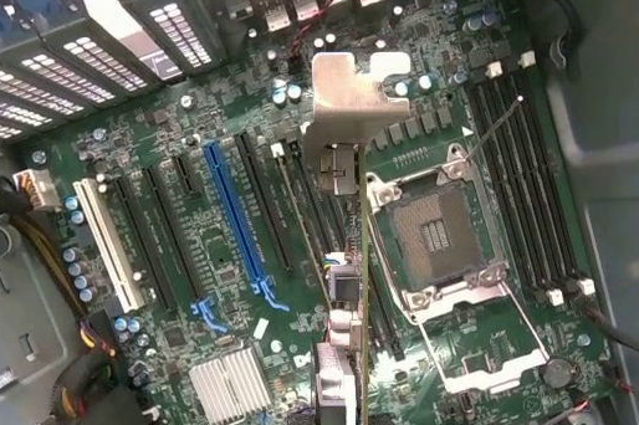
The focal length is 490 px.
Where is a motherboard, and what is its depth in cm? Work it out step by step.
Position in the image: (202, 233)
Edge pixels: (117, 333), (561, 159)
Span in pixels = √((561 − 117)² + (333 − 159)²) = 477 px
Real span ≈ 30.6 cm
Depth = focal length × real span ÷ span in pixels = 490 × 30.6 ÷ 477 = 31.4 cm
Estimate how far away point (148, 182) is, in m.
0.304
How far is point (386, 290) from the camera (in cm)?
31.8
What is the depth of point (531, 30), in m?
0.295
